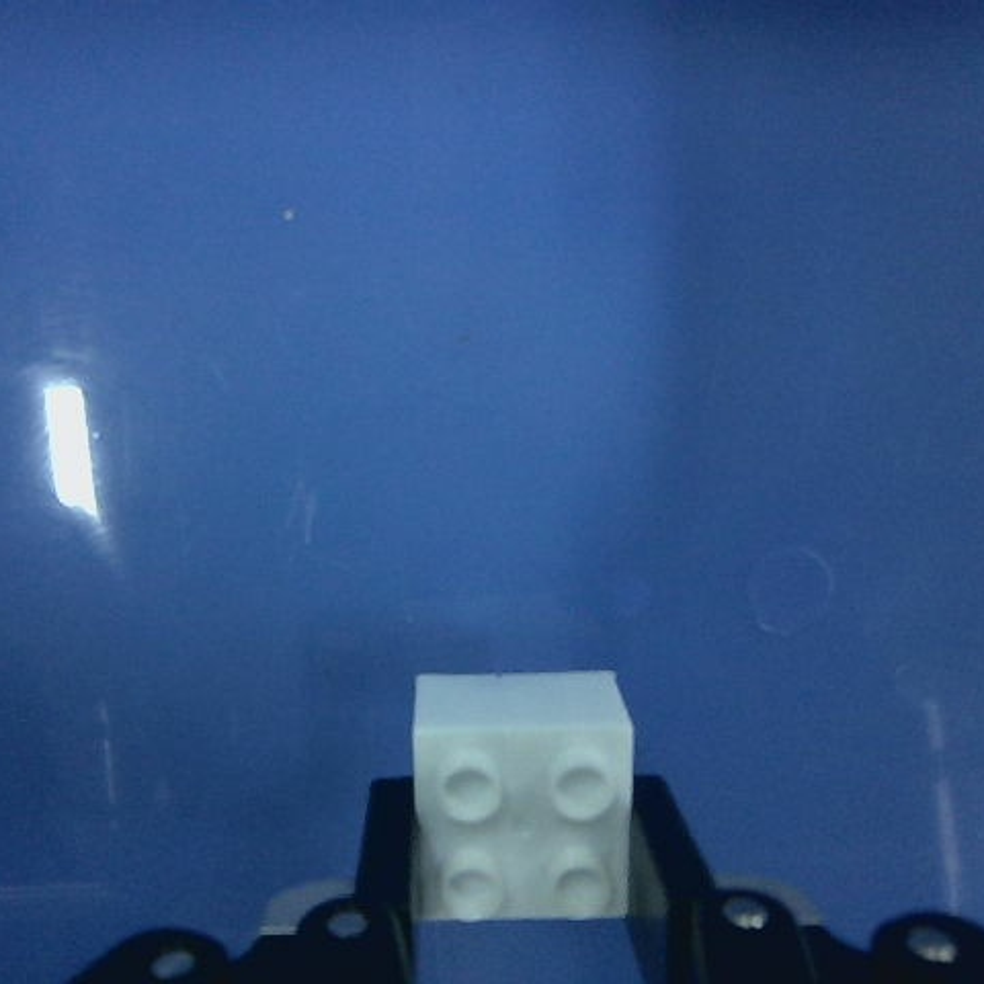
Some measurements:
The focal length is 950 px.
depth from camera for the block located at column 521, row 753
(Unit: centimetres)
It's roughly 13.9 centimetres from the lens.

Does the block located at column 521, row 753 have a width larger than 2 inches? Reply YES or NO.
NO

